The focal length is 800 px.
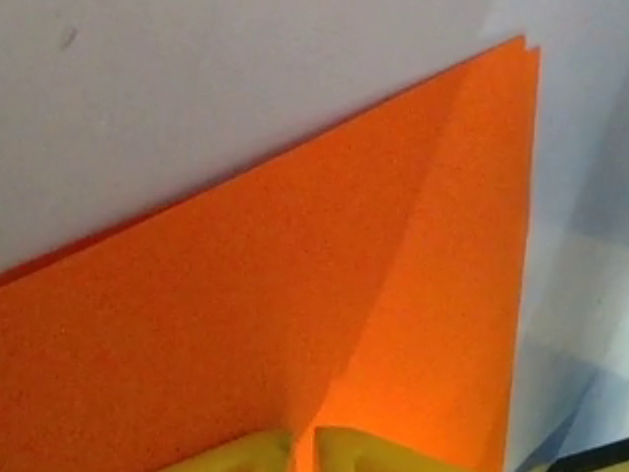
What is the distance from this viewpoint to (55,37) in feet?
0.196

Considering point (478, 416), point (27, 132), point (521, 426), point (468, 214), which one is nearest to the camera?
point (27, 132)

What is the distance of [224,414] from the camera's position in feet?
0.293

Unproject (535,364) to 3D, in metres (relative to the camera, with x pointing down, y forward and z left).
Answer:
(0.026, 0.165, -0.045)

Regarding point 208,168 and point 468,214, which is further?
point 468,214

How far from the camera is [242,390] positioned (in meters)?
0.091

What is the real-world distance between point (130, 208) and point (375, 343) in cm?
5.0

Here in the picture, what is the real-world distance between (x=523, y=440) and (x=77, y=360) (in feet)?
0.408

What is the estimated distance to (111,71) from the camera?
6.5 cm

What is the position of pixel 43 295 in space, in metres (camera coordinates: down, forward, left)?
(0.005, 0.066, 0.023)

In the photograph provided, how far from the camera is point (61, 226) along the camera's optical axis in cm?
6.5

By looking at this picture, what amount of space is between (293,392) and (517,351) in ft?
0.230

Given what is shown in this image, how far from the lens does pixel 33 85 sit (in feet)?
0.195

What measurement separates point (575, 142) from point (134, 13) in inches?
4.19

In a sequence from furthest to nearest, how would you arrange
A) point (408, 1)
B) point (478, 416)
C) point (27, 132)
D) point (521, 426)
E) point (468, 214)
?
point (521, 426) > point (478, 416) > point (468, 214) > point (408, 1) > point (27, 132)

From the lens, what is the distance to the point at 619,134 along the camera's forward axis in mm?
169

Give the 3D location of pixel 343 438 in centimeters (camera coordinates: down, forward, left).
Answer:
(2.2, 8.8, -0.3)

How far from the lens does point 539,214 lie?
0.479 feet

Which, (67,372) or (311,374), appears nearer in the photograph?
(67,372)

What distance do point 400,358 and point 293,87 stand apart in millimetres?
50

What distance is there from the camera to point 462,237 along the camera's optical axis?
0.403ft
